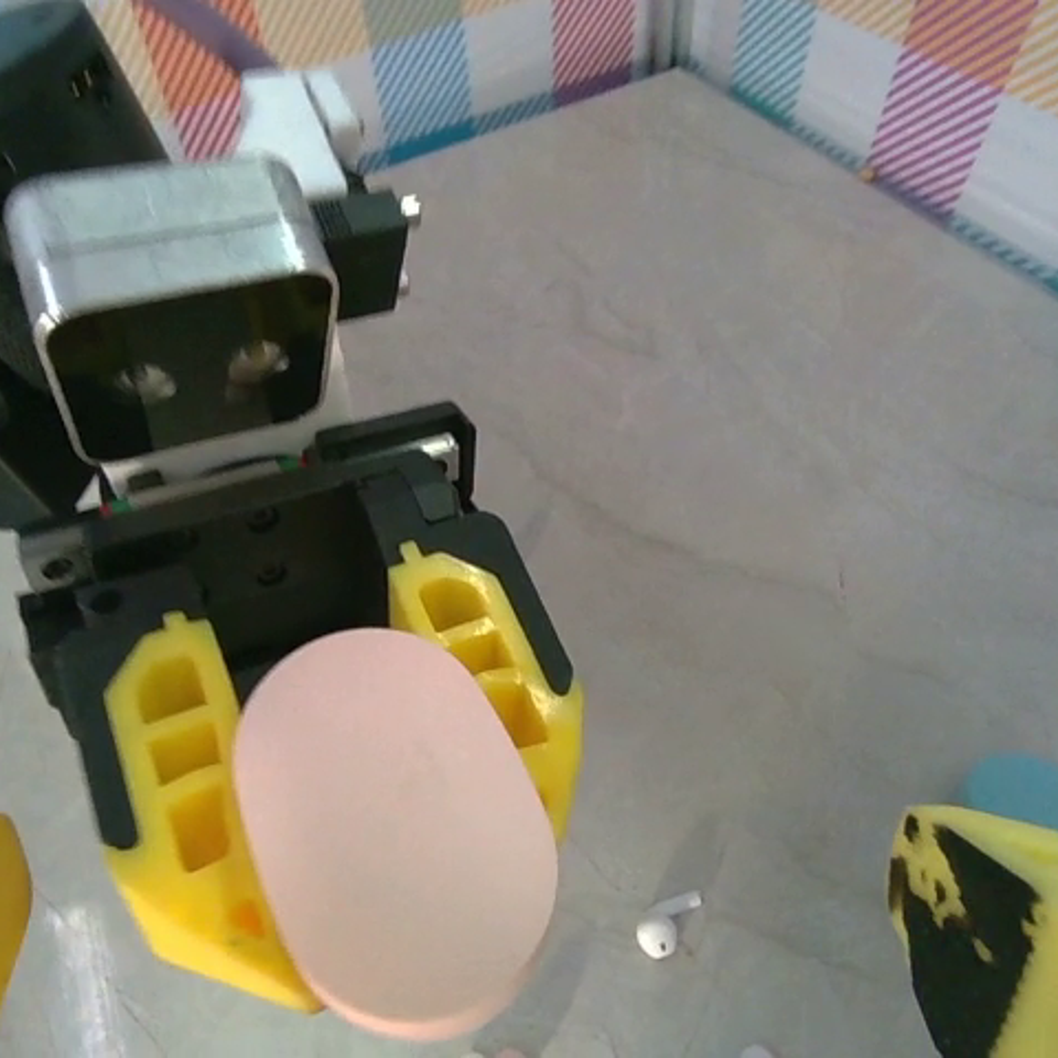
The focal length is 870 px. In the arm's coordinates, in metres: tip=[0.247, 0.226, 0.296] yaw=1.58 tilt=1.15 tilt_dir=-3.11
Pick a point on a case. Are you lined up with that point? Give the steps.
Case: pixel (397, 827)
Where the gripper would land if lowered vertically: (468, 926)
Gap right in the image ≈ -0.010 m
Gap up in the image ≈ 0.013 m
Image right, in the arm's axes = (cos(yaw), sin(yaw)) = (cos(1.58), sin(1.58)) = (-0.009, 1.000)
Image up, in the arm's axes = (-sin(yaw), cos(yaw)) = (-1.000, -0.009)
Move = gap right · image right + gap up · image up = -0.010 · (-0.009, 1.000) + 0.013 · (-1.000, -0.009) = (-0.013, -0.010) m
Target = tip + move = (0.247, 0.226) + (-0.013, -0.010) = (0.234, 0.216) m
Length of the move = √((-0.013)² + (-0.010)²) = 0.016 m
Lined up (within 0.02 m)? 0.016 < 0.02, so yes
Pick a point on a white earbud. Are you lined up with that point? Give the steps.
White earbud: pixel (662, 933)
Where the gripper would land if lowered vertically: (468, 926)
Gap right in the image ≈ 0.064 m
Gap up in the image ≈ 0.061 m
Image right, in the arm's axes = (cos(yaw), sin(yaw)) = (cos(1.58), sin(1.58)) = (-0.009, 1.000)
Image up, in the arm's axes = (-sin(yaw), cos(yaw)) = (-1.000, -0.009)
Move = gap right · image right + gap up · image up = 0.064 · (-0.009, 1.000) + 0.061 · (-1.000, -0.009) = (-0.062, 0.063) m
Target = tip + move = (0.247, 0.226) + (-0.062, 0.063) = (0.185, 0.289) m
Length of the move = √((-0.062)² + 0.063²) = 0.088 m
Lined up (within 0.02 m)? 0.088 ≥ 0.02, so no
